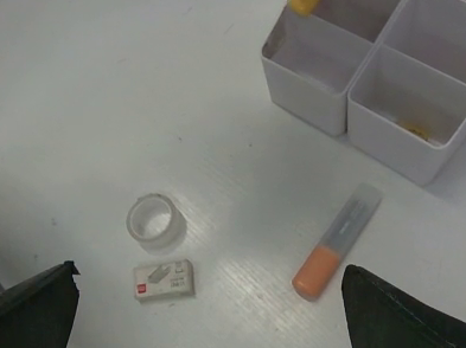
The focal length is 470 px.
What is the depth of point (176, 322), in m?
0.427
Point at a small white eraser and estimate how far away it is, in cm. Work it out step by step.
Location: (166, 279)
Endpoints: (135, 284), (194, 277)
Apparent size = √((194 - 135)² + (284 - 277)²) = 59 px
Real size ≈ 5.5 cm
Distance = focal length · real size / apparent size = 470 · 5.5 / 59 = 43.8 cm
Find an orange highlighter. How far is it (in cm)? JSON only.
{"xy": [312, 278], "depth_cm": 40.1}
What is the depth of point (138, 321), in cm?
43.5
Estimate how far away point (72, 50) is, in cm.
58.3
